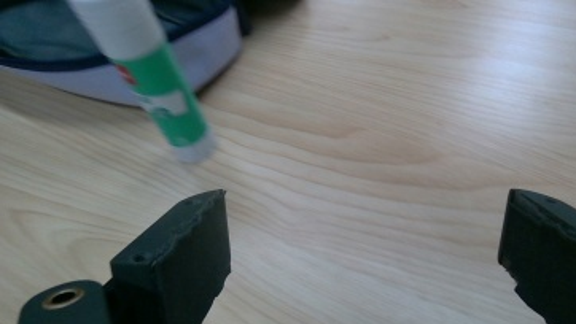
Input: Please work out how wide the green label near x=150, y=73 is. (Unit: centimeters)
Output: That'd be about 2.4 centimeters.
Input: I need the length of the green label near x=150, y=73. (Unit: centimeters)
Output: around 5.0 centimeters
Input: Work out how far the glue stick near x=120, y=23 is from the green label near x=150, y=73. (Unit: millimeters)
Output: Approximately 23 millimeters.
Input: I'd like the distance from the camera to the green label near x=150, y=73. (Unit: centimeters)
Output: About 15.5 centimeters.
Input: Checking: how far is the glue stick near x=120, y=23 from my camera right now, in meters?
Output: Looks like 0.138 meters.
